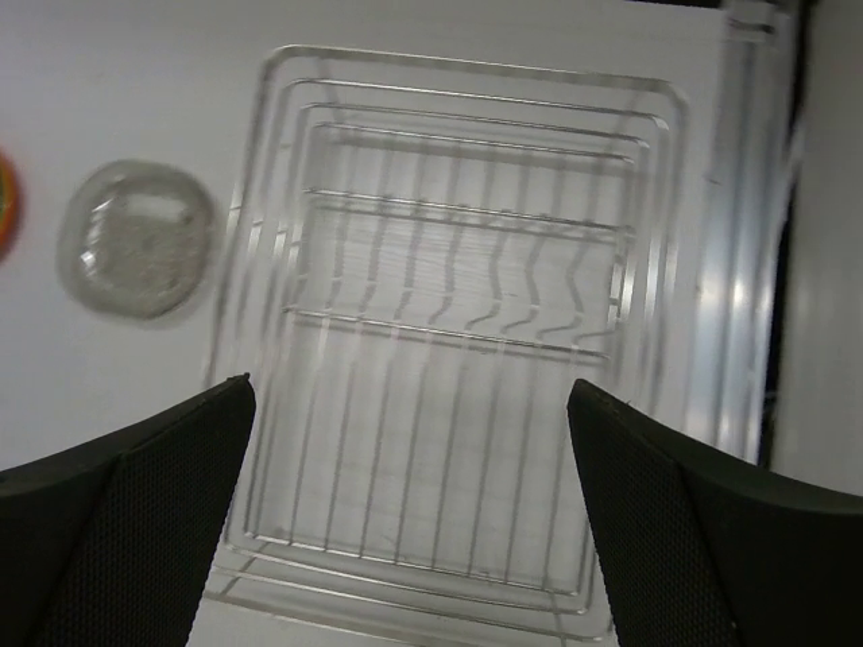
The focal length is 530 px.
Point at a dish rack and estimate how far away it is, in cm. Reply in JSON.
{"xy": [451, 250], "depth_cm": 47.4}
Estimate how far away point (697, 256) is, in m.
0.463
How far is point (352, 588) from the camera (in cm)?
45.3
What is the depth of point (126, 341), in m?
0.492
